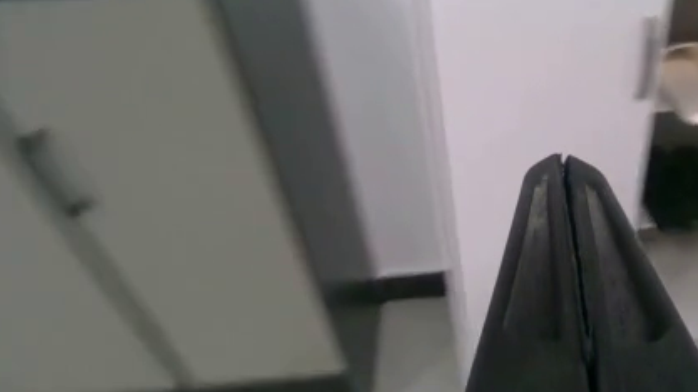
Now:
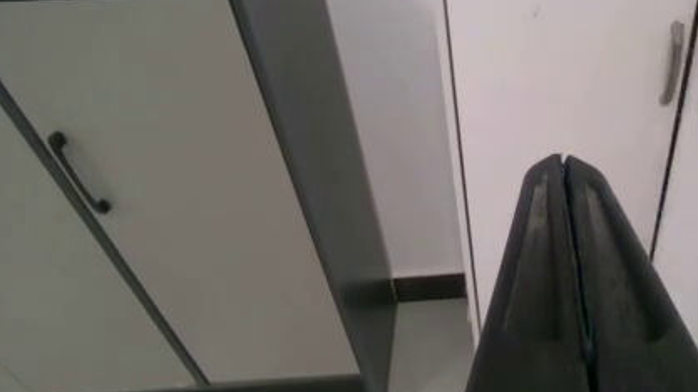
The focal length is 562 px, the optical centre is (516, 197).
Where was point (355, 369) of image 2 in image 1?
[339, 367]
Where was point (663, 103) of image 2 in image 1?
[638, 97]
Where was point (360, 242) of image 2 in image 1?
[343, 240]
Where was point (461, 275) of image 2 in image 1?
[441, 273]
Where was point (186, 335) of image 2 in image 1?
[168, 336]
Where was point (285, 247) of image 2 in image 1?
[266, 245]
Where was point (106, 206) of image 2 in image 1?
[79, 209]
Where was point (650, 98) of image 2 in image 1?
[624, 93]
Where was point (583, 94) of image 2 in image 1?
[560, 90]
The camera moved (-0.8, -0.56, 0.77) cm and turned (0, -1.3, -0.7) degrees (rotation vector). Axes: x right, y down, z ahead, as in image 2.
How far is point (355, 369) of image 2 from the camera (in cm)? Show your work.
Same point in image 1: (339, 367)
Lens distortion: small
Without the rotation = (339, 367) rotated by (0, 1.3, 0.7) degrees = (351, 364)
Shift in y = 364 − 369 = -5 px, too small to triangulate
Depth by eye ≈ 81.1 cm
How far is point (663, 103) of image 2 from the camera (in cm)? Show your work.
Same point in image 1: (638, 97)
Lens distortion: small
Without the rotation = (638, 97) rotated by (0, 1.3, 0.7) degrees = (653, 98)
Shift in x = 653 − 663 = -10 px
Pixels from centre = 653 − 516 = 137 px
Depth = (focal length × move right − pixels from centre × move ahead) ÷ shift = (562 × (-0.8) − 137 × 0.77) ÷ (-10) = (-449.6 − 105.49) ÷ (-10) = -555.09 ÷ (-10) = 55.5 cm
